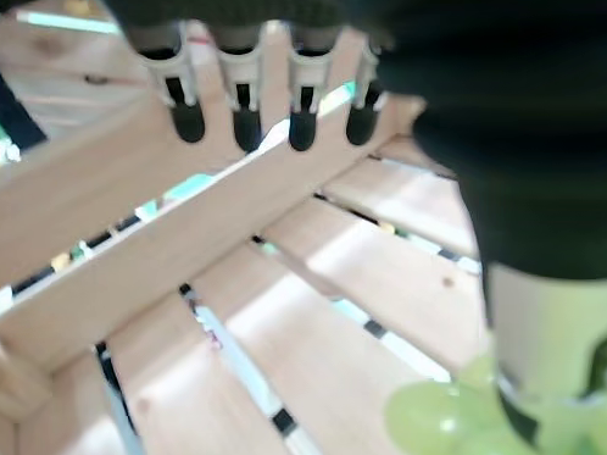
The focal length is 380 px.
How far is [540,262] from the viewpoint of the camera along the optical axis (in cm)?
6.4

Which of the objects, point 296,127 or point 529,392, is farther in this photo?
point 296,127

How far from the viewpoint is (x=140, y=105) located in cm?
25.7

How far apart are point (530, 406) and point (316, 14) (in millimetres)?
96

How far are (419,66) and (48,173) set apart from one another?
0.244 metres

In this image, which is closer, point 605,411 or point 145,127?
point 605,411

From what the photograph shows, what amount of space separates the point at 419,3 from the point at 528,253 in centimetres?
4.1

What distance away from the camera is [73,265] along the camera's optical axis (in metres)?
0.250

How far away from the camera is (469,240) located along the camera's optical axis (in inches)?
9.80

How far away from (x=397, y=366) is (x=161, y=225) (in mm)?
187

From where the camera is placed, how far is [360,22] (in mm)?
64

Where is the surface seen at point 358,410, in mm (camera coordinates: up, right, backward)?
(-88, 27, -177)

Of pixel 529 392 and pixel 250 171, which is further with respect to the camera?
pixel 250 171

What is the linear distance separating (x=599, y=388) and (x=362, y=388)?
124mm

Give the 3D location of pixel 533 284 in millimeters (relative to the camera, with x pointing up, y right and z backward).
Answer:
(-10, 40, -67)

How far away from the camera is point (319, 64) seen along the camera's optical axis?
14.9 cm

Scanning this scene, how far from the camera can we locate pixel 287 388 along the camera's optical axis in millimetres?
197

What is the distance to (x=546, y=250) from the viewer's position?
62 mm

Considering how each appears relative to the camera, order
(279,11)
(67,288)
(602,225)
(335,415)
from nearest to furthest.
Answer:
(602,225) → (279,11) → (335,415) → (67,288)

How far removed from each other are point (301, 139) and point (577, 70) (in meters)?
0.146

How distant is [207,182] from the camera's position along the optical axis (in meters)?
0.291

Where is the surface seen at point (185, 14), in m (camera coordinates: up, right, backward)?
(0.044, -0.024, -0.082)

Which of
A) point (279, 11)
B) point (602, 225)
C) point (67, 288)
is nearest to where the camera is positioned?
point (602, 225)
